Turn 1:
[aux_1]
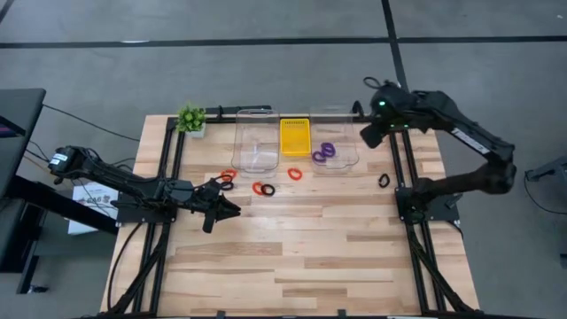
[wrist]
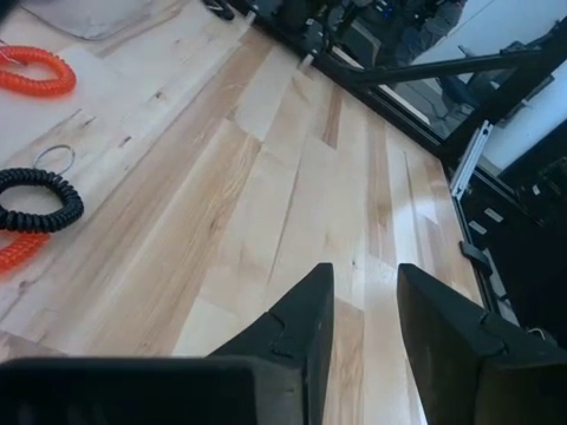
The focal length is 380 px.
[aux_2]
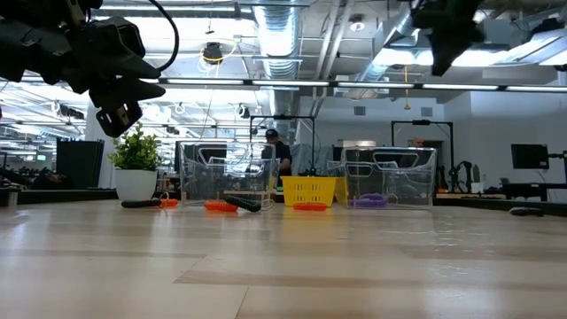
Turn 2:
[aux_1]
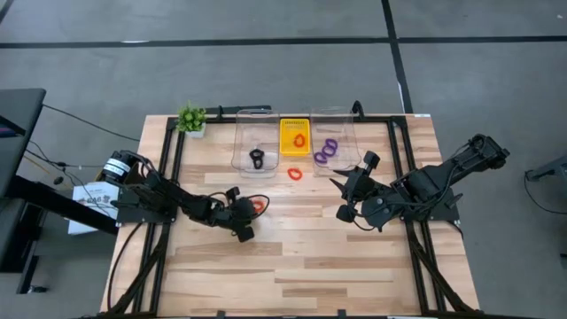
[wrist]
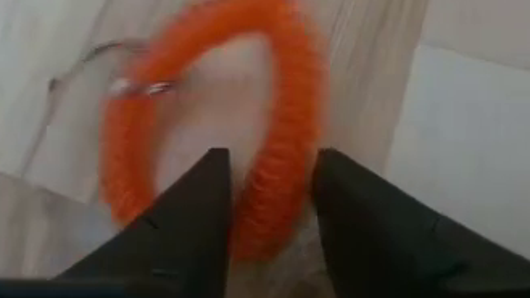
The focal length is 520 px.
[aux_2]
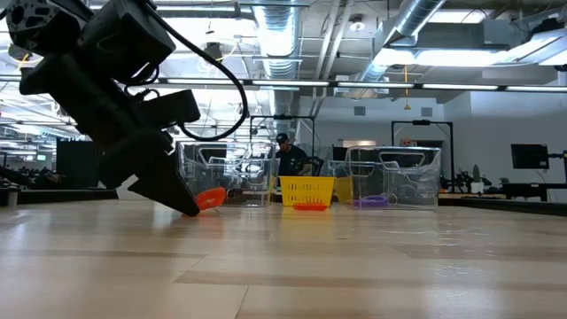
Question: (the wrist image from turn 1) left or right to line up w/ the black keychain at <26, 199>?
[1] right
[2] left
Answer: [2]

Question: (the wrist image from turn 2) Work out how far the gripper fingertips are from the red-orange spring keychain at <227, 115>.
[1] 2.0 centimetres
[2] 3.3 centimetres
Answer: [1]

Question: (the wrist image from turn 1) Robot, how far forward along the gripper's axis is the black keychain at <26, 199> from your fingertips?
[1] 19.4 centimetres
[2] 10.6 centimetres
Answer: [2]

